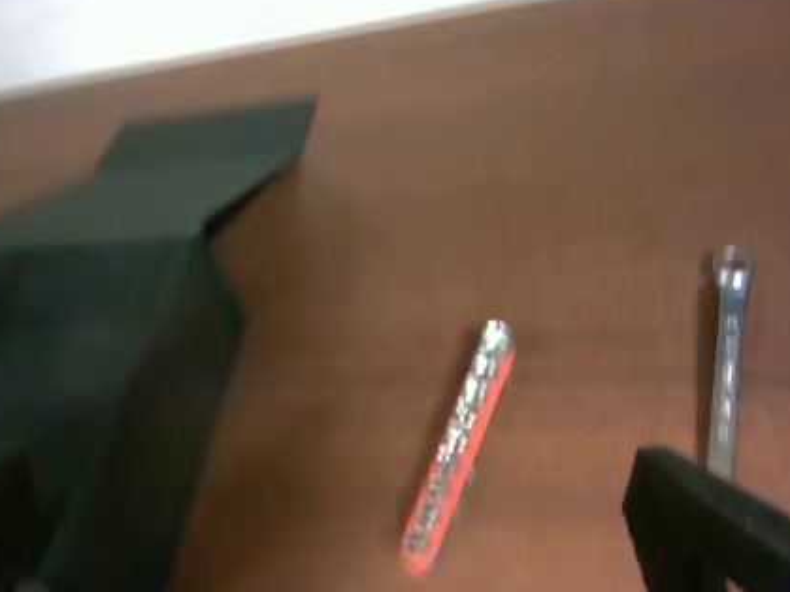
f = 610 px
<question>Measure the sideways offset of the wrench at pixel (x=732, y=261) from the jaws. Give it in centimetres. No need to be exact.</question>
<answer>Right 22 cm.</answer>
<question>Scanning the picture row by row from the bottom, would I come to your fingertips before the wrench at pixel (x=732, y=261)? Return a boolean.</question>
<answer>True.</answer>
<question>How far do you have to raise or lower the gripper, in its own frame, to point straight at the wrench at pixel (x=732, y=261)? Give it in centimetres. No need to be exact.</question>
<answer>Down 7 cm.</answer>
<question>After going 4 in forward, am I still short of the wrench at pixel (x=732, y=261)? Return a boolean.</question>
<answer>True</answer>
